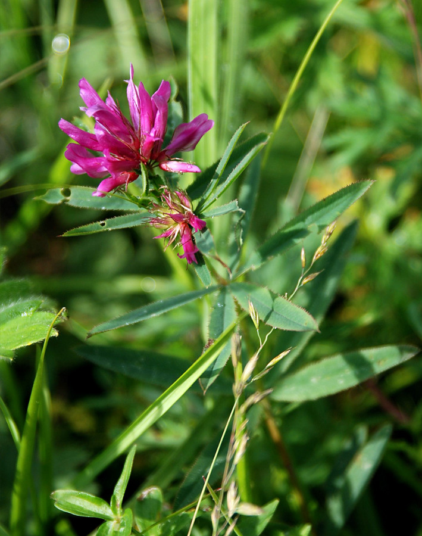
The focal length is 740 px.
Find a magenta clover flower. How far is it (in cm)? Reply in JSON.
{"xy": [130, 136], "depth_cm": 17.6}
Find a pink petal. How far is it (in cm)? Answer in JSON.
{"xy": [188, 134], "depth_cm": 17.8}
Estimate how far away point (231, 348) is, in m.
0.19
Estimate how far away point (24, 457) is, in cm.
19.6
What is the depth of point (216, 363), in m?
0.18
